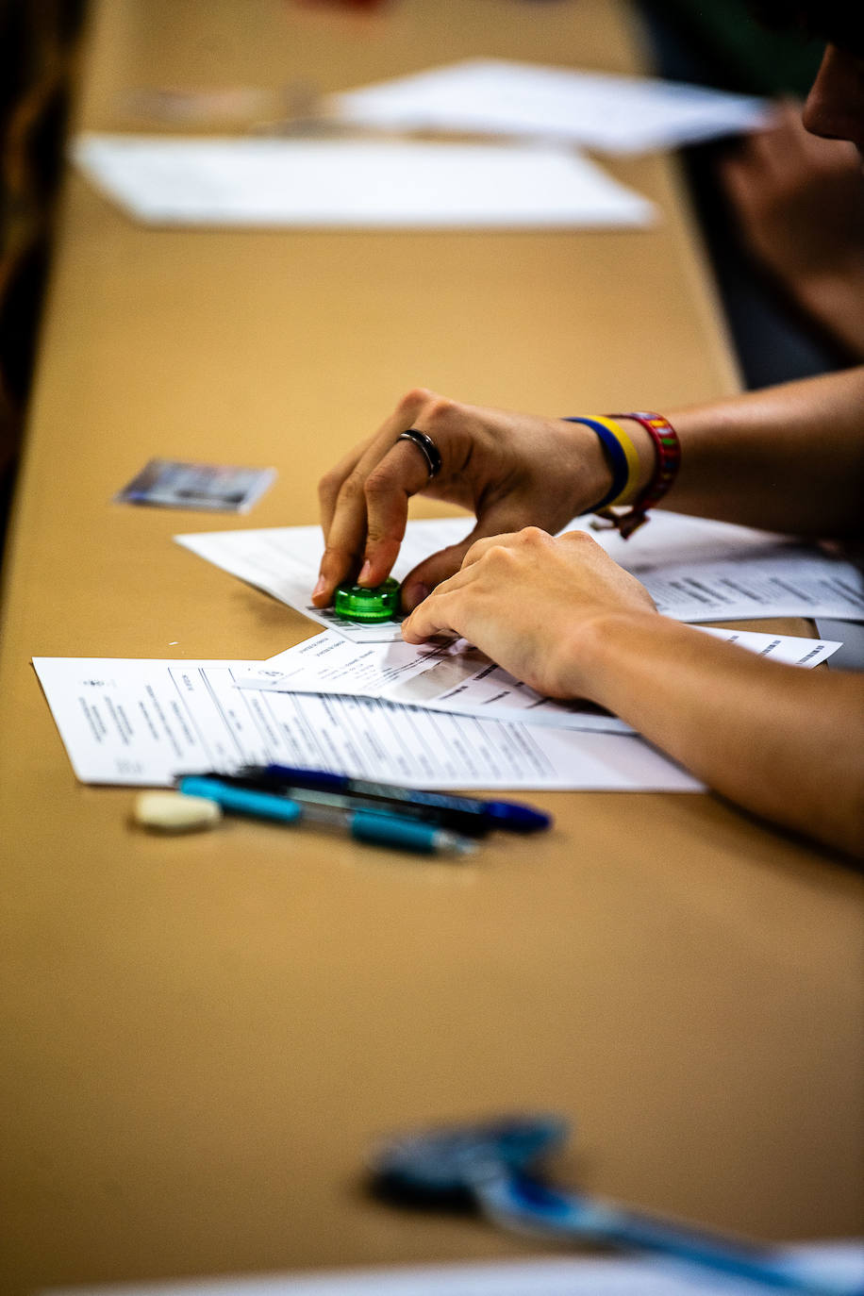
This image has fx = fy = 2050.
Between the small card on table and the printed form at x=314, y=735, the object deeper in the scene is the small card on table.
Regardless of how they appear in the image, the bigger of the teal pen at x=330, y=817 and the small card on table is the teal pen.
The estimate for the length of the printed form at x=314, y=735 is 0.282 meters.
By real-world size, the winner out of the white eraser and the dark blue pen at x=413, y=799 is the dark blue pen.
